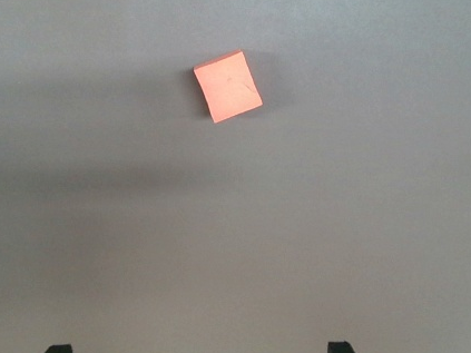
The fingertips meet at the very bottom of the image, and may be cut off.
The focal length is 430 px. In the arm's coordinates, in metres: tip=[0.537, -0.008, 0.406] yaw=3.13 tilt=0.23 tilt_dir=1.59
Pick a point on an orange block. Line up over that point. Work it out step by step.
Orange block: at (228, 86)
Spot straight below the gripper: (215, 129)
Offset right in the picture ≈ 0.017 m
Offset up in the picture ≈ 0.059 m
Picture right, in the arm's axes = (cos(yaw), sin(yaw)) = (cos(3.13), sin(3.13)) = (-1.000, 0.012)
Picture up, in the arm's axes = (-sin(yaw), cos(yaw)) = (-0.012, -1.000)
Move = offset right × picture right + offset up × picture up = 0.017 × (-1.000, 0.012) + 0.059 × (-0.012, -1.000) = (-0.018, -0.059) m
Goal = tip + move = (0.537, -0.008) + (-0.018, -0.059) = (0.519, -0.067) m
Length of the move = √((-0.018)² + (-0.059)²) = 0.062 m
Already lined up (within 0.02 m)? 0.062 ≥ 0.02, so no
